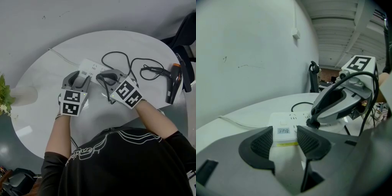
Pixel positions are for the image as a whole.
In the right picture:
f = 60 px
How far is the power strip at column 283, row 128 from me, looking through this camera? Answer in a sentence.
That's 11.2 cm.
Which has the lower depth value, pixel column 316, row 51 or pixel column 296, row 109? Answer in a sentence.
Pixel column 296, row 109 is nearer.
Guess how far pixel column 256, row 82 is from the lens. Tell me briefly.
25.5 cm or so.
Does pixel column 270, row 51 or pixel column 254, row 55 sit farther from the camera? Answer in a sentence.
That's pixel column 270, row 51.
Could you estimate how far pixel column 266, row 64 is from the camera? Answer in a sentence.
It's roughly 27.8 cm from the lens.
